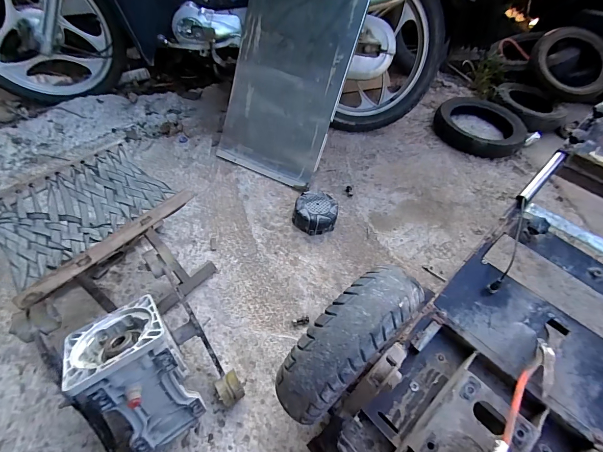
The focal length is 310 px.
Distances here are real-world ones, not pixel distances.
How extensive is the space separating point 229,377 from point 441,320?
44.9 cm

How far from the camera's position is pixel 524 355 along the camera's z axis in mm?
582

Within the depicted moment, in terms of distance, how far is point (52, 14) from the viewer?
111.3 cm

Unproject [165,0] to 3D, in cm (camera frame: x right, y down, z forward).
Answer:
(-45.9, -76.1, 104.7)

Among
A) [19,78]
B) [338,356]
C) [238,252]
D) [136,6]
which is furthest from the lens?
[19,78]

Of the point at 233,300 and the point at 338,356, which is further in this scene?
the point at 233,300

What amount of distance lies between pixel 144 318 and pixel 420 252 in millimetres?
741

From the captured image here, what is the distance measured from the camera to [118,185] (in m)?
0.60

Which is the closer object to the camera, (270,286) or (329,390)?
(329,390)

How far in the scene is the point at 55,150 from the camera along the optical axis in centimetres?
107.6

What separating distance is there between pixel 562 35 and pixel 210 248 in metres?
1.80

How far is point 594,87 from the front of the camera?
1.35 metres

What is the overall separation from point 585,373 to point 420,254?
431mm

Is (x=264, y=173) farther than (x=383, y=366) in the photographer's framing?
Yes

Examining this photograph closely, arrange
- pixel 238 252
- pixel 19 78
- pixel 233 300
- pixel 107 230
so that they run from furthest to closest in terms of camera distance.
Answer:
pixel 19 78 → pixel 238 252 → pixel 233 300 → pixel 107 230

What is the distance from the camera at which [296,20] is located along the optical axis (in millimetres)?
925

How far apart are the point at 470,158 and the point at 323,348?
3.734ft

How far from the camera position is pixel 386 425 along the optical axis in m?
0.59

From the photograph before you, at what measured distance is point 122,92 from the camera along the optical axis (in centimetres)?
138.2

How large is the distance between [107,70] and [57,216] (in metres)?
1.05

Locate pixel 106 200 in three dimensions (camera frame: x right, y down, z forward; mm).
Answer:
(-369, -49, 586)

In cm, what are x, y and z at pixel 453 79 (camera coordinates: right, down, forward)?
(80.8, -77.4, 162.7)

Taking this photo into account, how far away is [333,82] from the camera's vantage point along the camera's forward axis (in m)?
0.94
